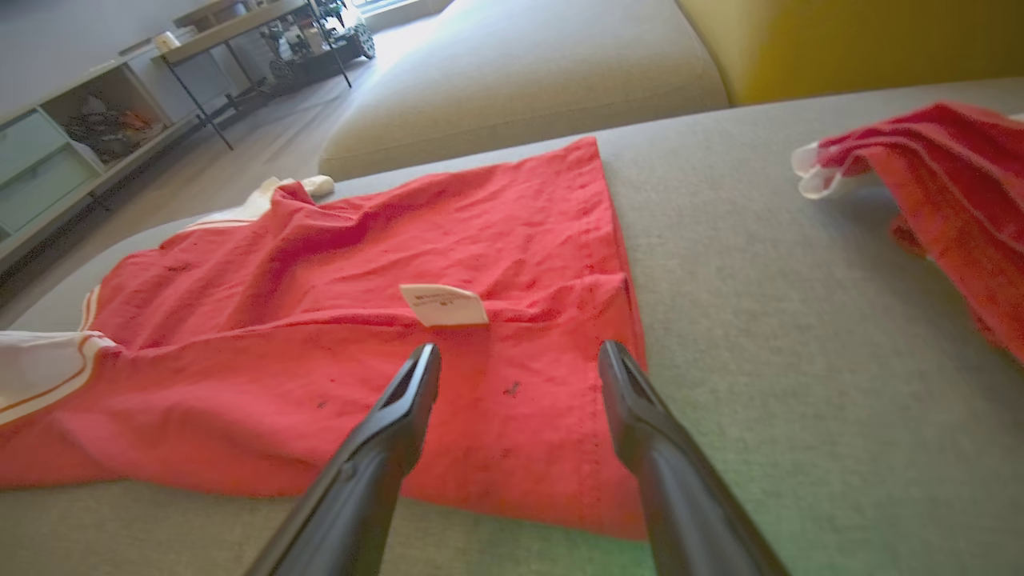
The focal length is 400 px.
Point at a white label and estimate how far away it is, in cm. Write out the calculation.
Pixel: (443, 305)
Endpoints: (409, 306), (483, 306)
Apparent size = 483 − 409 = 74 px
True size ≈ 3.1 cm
Distance from the camera = focal length × true size ÷ apparent size = 400 × 3.1 ÷ 74 = 16.8 cm
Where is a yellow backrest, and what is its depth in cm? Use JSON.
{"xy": [840, 40], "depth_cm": 33.5}
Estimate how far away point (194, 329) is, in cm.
22.9
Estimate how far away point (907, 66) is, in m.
0.33
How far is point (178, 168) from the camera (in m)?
2.05
